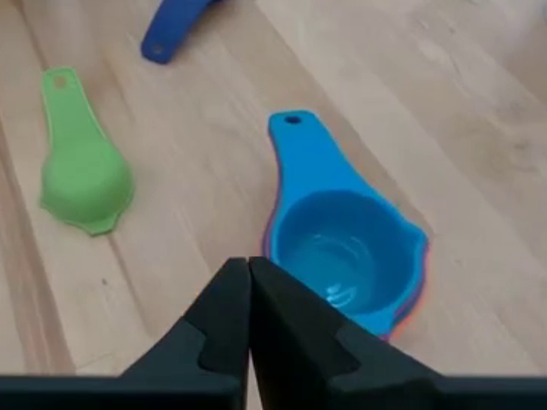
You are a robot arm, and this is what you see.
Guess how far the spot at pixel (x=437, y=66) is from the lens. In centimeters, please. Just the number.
40

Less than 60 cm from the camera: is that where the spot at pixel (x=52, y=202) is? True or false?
True.

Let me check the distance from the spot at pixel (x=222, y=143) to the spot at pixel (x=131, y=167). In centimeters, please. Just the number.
7

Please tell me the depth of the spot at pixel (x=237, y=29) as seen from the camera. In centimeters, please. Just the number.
40

